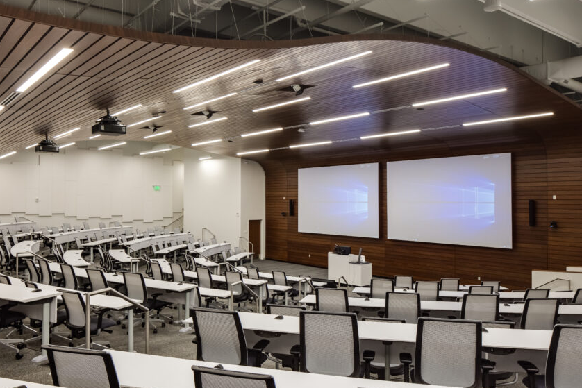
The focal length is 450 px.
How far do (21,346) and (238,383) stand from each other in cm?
479

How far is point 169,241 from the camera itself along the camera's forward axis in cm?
1621

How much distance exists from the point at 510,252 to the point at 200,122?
9236 mm

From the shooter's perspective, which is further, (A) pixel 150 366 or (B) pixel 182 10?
(B) pixel 182 10

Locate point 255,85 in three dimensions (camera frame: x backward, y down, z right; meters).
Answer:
(-7.51, -1.80, -0.60)

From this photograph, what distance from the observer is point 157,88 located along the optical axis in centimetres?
746

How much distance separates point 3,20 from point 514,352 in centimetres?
581

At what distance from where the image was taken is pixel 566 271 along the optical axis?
1028 cm

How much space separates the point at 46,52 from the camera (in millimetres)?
5300

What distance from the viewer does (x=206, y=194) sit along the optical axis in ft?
67.8

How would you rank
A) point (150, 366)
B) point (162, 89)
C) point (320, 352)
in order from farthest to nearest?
1. point (162, 89)
2. point (320, 352)
3. point (150, 366)

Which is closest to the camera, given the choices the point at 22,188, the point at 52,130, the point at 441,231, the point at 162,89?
the point at 162,89

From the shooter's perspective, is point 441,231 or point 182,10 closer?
point 182,10

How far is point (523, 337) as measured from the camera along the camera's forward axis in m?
3.95

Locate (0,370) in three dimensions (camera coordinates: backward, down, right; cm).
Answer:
(-506, 205, -337)

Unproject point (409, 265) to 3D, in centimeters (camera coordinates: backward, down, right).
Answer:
(-1506, 238, 392)

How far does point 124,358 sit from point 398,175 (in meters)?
13.2

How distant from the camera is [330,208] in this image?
17328mm

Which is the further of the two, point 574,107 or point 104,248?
point 104,248

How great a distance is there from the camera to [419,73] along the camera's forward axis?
707cm

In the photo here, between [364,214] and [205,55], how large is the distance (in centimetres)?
1137

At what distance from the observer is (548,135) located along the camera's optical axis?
11.7m

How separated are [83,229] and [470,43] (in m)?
16.5
